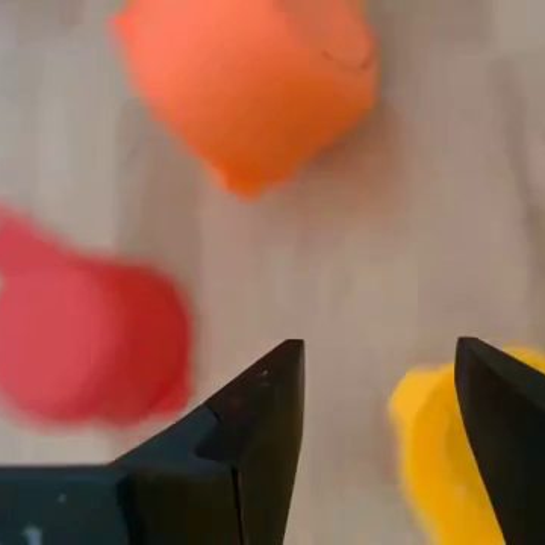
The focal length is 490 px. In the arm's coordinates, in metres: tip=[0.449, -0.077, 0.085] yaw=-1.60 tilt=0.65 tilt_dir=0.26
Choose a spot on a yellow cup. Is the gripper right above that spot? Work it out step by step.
Yellow cup: pixel (456, 453)
Where the gripper would land: (404, 379)
Gap right in the image ≈ 0.016 m
Gap up in the image ≈ -0.024 m
Image right, in the arm's axes = (cos(yaw), sin(yaw)) = (cos(-1.60), sin(-1.60)) = (-0.029, -1.000)
Image up, in the arm's axes = (-sin(yaw), cos(yaw)) = (1.000, -0.029)
Move = gap right * image right + gap up * image up = 0.016 * (-0.029, -1.000) + (-0.024) * (1.000, -0.029) = (-0.024, -0.015) m
Target = tip + move = (0.449, -0.077) + (-0.024, -0.015) = (0.425, -0.092) m
Distance to move = sqrt((-0.024)^2 + (-0.015)^2) = 0.028 m
Lined up (within 0.02 m)? 0.028 >= 0.02, so no
